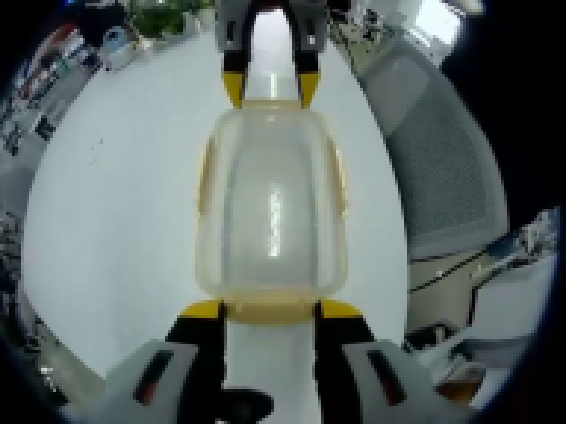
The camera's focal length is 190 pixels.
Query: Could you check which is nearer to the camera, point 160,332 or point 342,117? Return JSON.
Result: {"estimate": "point 160,332"}
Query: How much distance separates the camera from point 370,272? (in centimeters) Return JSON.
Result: {"estimate_cm": 21.5}
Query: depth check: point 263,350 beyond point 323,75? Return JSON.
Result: {"estimate": false}
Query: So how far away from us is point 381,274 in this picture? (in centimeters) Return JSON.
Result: {"estimate_cm": 21.4}
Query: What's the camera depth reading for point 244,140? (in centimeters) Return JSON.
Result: {"estimate_cm": 20.0}
